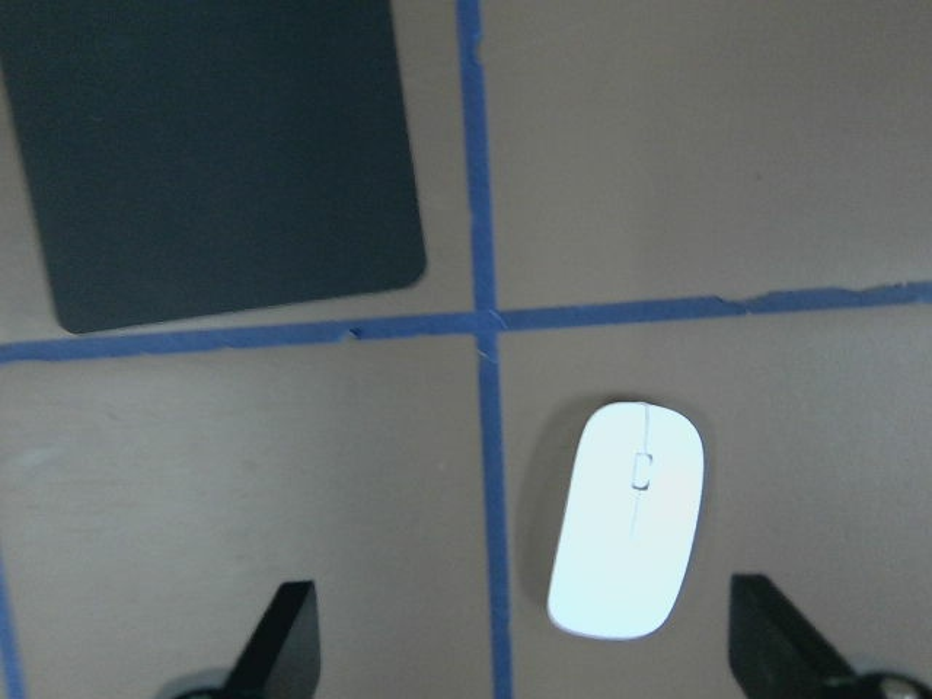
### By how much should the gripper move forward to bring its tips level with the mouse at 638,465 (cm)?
around 14.0 cm

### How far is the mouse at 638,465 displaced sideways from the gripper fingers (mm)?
right 63 mm

